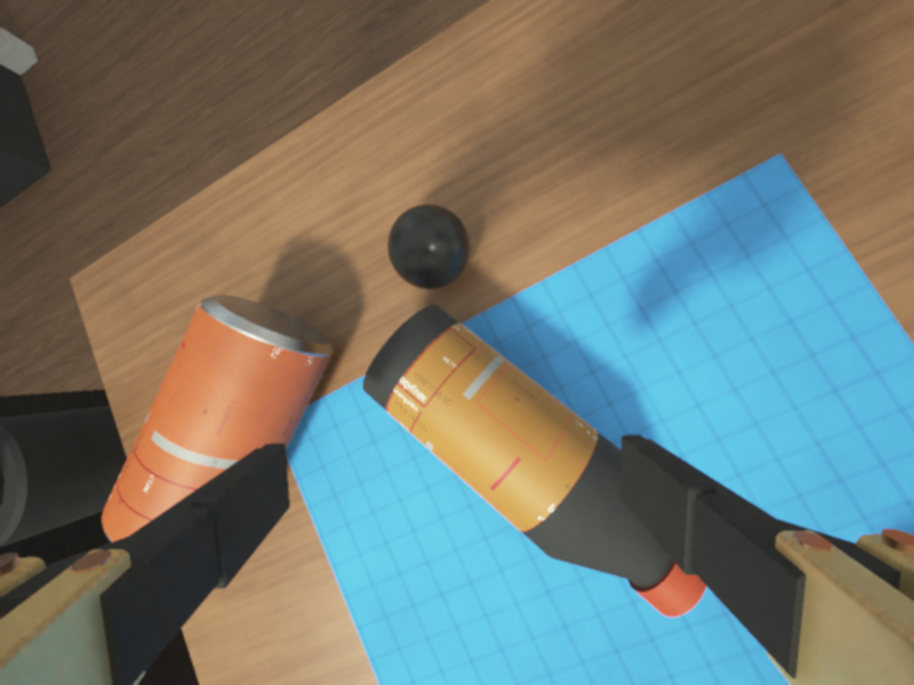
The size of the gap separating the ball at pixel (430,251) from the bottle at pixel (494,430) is 0.4 inches.
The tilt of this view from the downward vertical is 12 degrees.
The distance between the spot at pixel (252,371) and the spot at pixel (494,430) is 4.3 inches.
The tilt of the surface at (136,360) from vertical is 90 degrees.
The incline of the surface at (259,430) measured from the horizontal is 63 degrees.
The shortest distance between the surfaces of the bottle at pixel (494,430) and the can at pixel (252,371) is 1.2 inches.
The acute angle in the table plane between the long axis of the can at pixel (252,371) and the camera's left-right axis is 63 degrees.
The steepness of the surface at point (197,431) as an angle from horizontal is 22 degrees.
